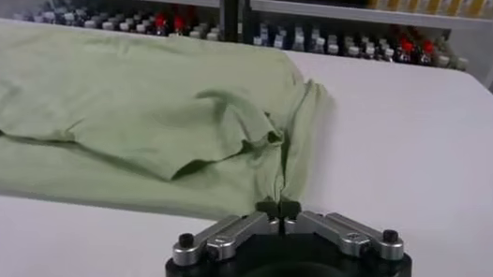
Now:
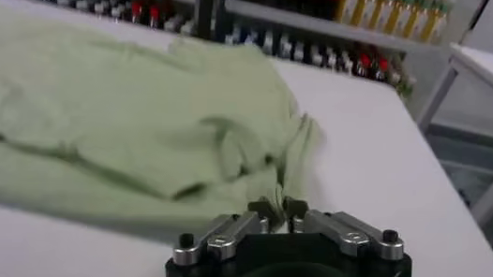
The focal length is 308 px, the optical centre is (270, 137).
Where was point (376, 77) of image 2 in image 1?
[421, 62]
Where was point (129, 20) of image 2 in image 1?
[154, 33]
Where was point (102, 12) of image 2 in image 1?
[127, 29]
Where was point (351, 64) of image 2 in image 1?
[391, 51]
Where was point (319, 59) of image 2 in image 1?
[355, 50]
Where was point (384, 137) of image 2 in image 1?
[485, 137]
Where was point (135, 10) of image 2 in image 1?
[159, 23]
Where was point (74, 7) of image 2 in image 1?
[101, 27]
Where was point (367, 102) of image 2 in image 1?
[447, 94]
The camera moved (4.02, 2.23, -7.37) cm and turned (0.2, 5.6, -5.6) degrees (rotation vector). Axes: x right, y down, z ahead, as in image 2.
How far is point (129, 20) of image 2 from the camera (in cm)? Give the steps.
In image 1: (154, 33)
Lens distortion: small
Without the rotation = (154, 33) rotated by (-0.2, -5.6, 5.6) degrees = (130, 17)
Shift in y = 17 - 20 = -3 px, too small to triangulate
Depth ≈ 127.7 cm
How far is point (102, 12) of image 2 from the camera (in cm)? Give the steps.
In image 1: (127, 29)
Lens distortion: small
Without the rotation = (127, 29) rotated by (-0.2, -5.6, 5.6) degrees = (101, 9)
Shift in y = 9 - 12 = -3 px, too small to triangulate
Depth ≈ 123.8 cm
